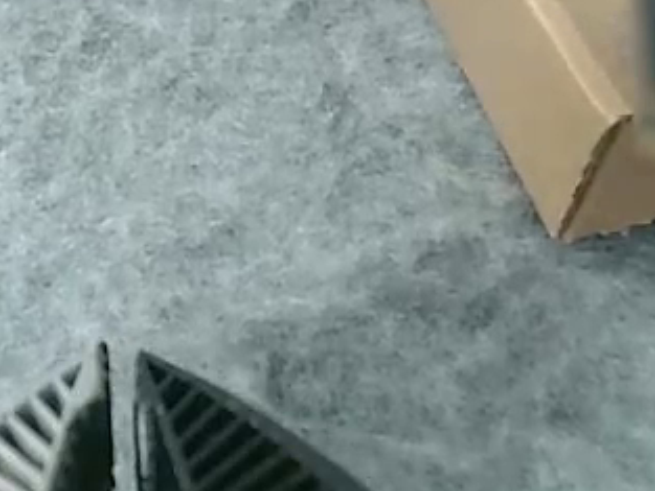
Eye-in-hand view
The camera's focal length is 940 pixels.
### In this image, which is closer: point (x=34, y=477) or point (x=82, y=120)?
point (x=34, y=477)

